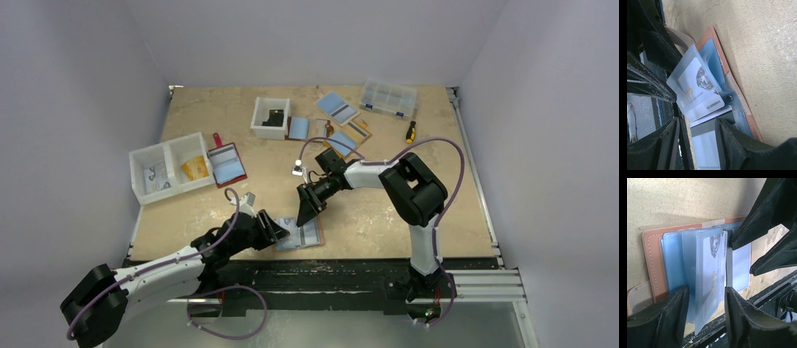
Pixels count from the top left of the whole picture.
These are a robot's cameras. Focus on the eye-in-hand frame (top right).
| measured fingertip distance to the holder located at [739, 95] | 2 in |
